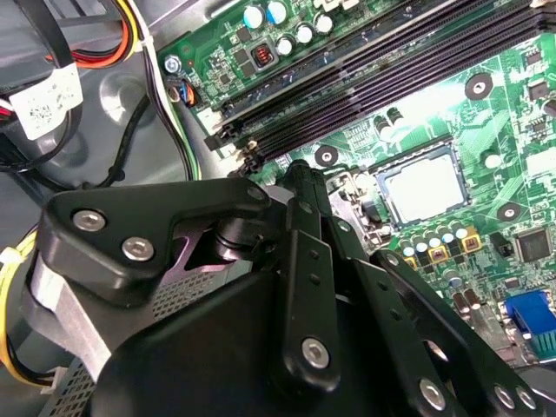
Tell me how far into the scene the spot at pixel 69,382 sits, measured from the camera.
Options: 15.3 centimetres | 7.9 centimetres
15.3 centimetres
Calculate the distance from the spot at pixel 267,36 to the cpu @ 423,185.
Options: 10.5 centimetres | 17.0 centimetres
10.5 centimetres
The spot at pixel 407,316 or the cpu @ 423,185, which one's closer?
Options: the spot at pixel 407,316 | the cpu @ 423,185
the spot at pixel 407,316
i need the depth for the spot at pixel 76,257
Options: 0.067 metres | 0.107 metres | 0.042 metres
0.067 metres
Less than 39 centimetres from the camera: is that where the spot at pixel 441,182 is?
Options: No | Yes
Yes
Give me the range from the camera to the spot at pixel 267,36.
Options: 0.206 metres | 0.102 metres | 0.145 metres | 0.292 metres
0.145 metres
